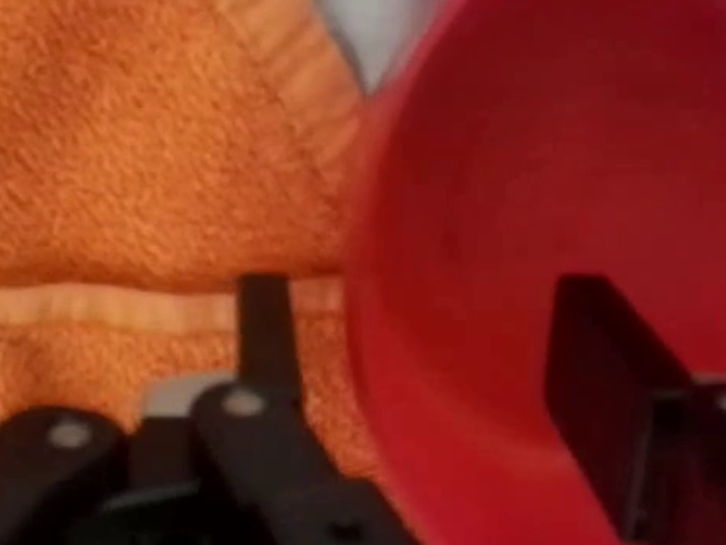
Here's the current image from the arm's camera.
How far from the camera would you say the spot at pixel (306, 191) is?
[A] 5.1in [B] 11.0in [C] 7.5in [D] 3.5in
C
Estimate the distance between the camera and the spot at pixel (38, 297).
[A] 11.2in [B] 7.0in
B
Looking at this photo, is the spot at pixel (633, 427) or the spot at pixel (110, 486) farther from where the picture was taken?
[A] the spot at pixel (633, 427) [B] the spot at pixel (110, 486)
A
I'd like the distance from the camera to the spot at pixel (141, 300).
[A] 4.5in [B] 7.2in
B
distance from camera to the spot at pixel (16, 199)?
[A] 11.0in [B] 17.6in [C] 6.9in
C
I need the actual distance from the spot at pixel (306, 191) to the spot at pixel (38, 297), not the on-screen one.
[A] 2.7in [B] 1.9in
B
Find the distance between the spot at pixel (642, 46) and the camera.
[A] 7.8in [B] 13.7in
A
